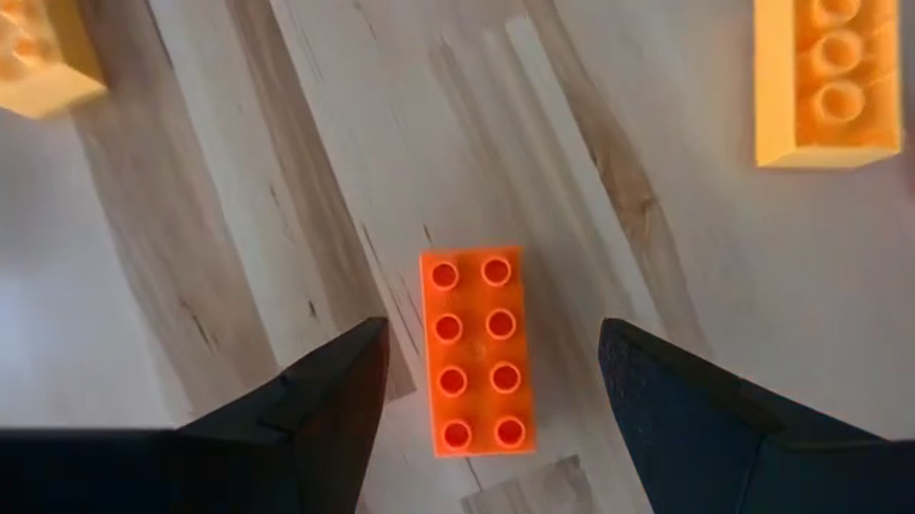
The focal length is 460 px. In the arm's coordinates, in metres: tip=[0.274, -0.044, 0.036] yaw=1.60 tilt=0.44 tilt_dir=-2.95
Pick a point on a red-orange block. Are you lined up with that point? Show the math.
Red-orange block: pixel (479, 350)
Where the gripper would land: (502, 336)
Offset right in the image ≈ -0.006 m
Offset up in the image ≈ -0.004 m
Image right, in the arm's axes = (cos(yaw), sin(yaw)) = (cos(1.60), sin(1.60)) = (-0.029, 1.000)
Image up, in the arm's axes = (-sin(yaw), cos(yaw)) = (-1.000, -0.029)
Move = offset right × image right + offset up × image up = -0.006 × (-0.029, 1.000) + (-0.004) × (-1.000, -0.029) = (0.004, -0.006) m
Goal = tip + move = (0.274, -0.044) + (0.004, -0.006) = (0.278, -0.050) m
Distance to move = √(0.004² + (-0.006)²) = 0.007 m
Lined up (within 0.02 m)? 0.007 < 0.02, so yes
